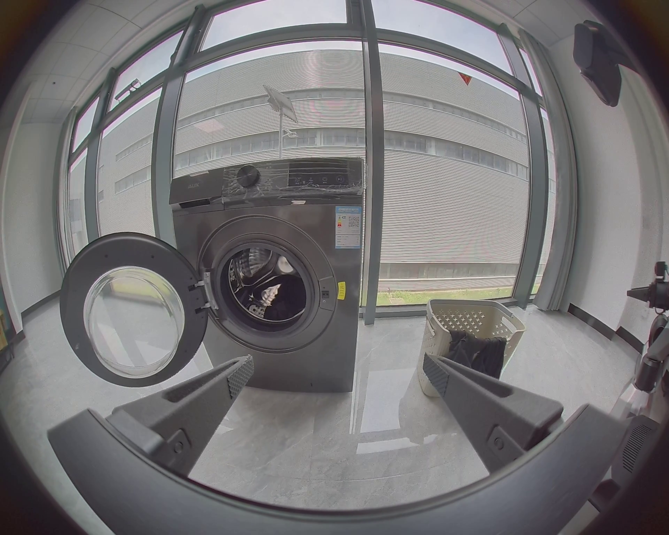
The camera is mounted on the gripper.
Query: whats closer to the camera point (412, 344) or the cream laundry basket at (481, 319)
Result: the cream laundry basket at (481, 319)
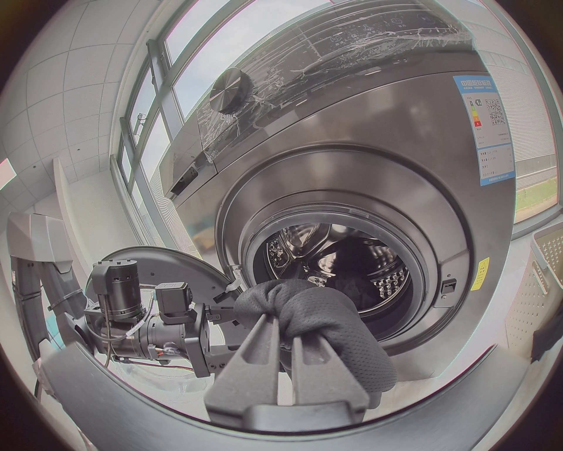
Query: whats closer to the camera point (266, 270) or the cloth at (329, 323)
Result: the cloth at (329, 323)
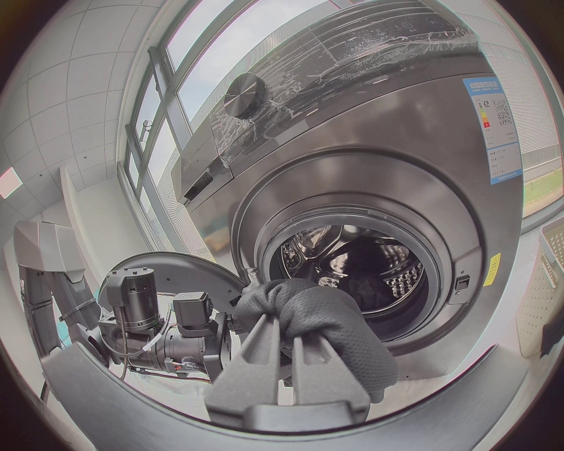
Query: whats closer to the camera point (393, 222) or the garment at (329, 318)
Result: the garment at (329, 318)
